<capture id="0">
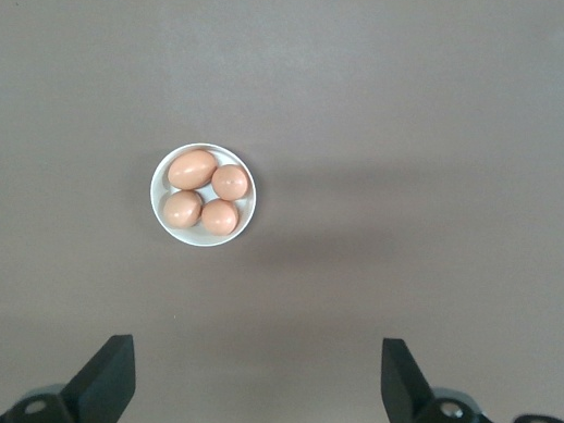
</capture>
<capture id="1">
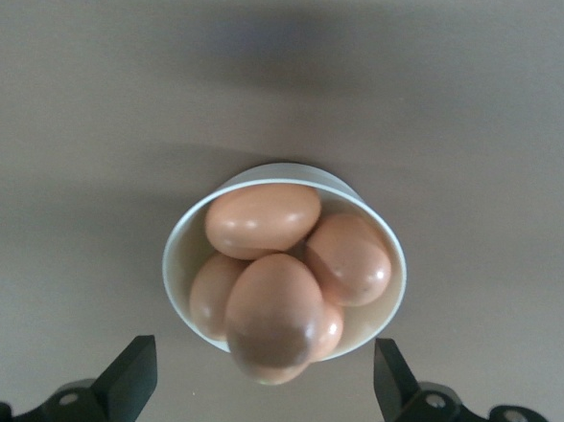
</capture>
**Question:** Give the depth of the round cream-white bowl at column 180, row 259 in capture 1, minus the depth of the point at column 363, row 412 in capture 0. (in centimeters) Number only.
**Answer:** -39.8

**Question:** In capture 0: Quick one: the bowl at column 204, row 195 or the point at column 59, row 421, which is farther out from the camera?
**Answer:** bowl at column 204, row 195

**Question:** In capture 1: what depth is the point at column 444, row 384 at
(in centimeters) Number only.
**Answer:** 28.3

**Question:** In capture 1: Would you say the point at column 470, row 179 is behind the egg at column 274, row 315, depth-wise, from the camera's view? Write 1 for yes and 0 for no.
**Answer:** 1

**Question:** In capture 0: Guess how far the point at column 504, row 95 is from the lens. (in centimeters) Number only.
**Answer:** 48.5

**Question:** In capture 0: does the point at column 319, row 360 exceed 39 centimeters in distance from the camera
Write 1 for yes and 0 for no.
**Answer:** 1

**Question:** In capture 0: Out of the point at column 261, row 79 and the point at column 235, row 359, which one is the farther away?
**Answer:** point at column 235, row 359

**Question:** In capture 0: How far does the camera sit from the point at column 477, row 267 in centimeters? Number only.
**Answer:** 53.7

